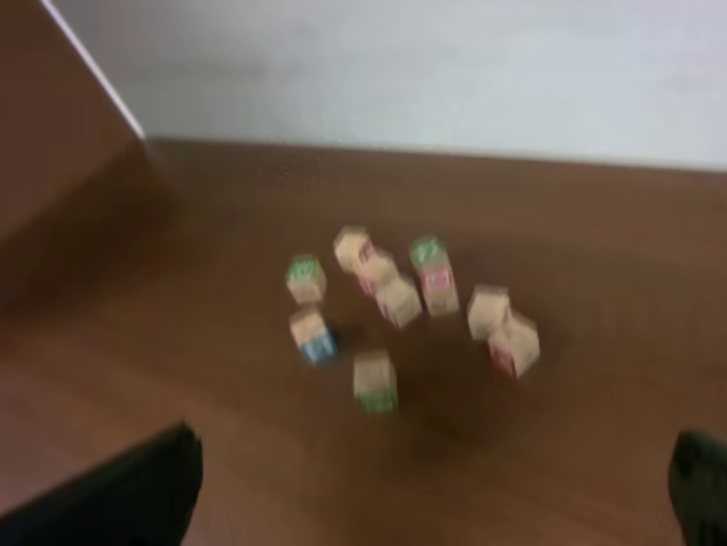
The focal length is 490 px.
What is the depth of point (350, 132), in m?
0.75
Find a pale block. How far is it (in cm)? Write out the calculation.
Location: (489, 304)
Endpoints: (468, 312), (508, 312)
Apparent size = 508 − 468 = 40 px
True size ≈ 3.4 cm
Distance = focal length × true size ÷ apparent size = 490 × 3.4 ÷ 40 = 41.6 cm
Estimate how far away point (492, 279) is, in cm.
49.7
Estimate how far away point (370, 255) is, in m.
0.51
